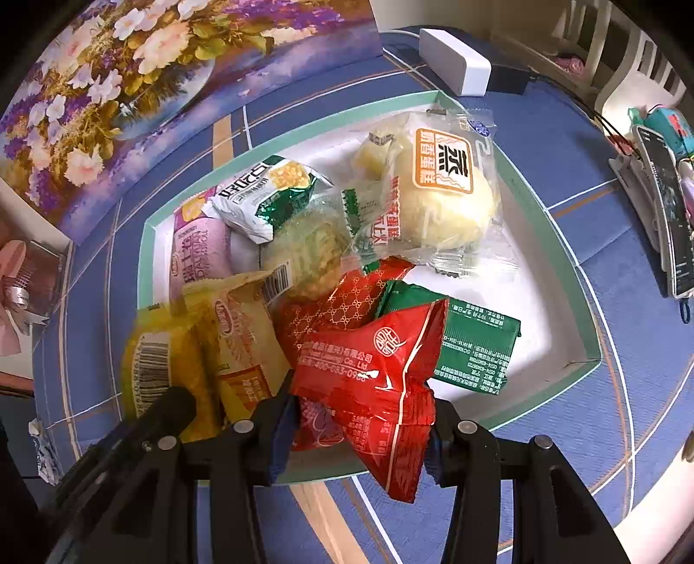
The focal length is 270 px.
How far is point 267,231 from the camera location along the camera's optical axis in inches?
5.94

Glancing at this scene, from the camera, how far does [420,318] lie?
87 millimetres

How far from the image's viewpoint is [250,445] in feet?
0.223

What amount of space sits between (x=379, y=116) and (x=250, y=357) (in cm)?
20.0

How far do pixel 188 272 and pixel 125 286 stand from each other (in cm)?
15.9

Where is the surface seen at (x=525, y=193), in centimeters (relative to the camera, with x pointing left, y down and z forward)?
(-11.0, -7.1, 13.1)

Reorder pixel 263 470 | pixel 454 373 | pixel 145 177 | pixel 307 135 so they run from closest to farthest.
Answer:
pixel 263 470 → pixel 454 373 → pixel 307 135 → pixel 145 177

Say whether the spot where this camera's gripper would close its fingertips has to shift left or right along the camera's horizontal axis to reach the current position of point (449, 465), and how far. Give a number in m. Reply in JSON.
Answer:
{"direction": "right", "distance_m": 0.027}

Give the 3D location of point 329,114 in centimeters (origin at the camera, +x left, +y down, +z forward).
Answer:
(2.1, -18.5, 21.0)

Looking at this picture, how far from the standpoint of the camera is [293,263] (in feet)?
0.453

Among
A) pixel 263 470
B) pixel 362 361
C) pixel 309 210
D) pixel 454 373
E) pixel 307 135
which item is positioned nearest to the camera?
pixel 263 470

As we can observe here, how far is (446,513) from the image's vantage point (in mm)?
122

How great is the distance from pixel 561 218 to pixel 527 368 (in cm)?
11.9

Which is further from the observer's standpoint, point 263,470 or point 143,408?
point 143,408

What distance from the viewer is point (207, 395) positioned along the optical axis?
121 mm

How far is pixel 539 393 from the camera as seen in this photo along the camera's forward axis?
0.116 metres

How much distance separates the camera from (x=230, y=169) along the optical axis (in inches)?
7.21

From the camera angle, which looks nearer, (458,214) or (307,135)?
(458,214)

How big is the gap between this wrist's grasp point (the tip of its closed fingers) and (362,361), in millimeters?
51

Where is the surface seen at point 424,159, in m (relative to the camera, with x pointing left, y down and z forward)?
(-0.030, -0.060, 0.094)

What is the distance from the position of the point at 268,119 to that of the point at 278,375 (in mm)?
264

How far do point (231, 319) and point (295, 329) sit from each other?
0.109ft

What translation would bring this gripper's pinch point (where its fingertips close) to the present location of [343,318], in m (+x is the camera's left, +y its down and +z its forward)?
(0.005, -0.030, 0.007)

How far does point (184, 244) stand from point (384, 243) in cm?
14.0

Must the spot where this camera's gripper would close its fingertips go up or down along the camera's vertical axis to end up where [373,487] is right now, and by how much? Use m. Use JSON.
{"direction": "down", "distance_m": 0.076}

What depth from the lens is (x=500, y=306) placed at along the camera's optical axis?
144 millimetres

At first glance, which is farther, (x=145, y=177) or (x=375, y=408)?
(x=145, y=177)
